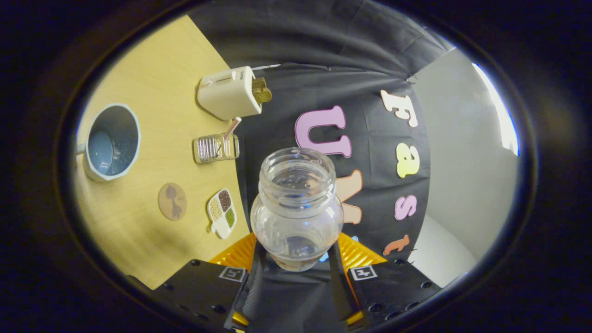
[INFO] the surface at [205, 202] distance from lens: 35 cm
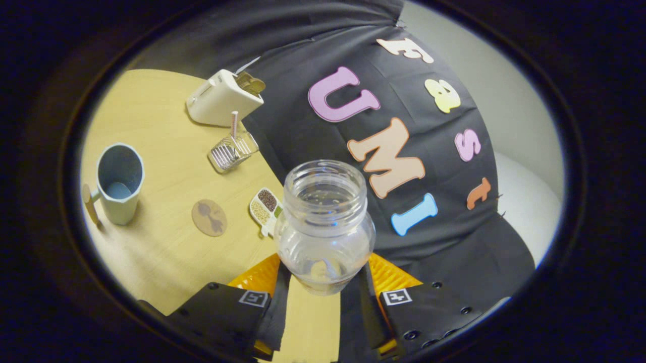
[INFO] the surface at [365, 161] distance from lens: 76 cm
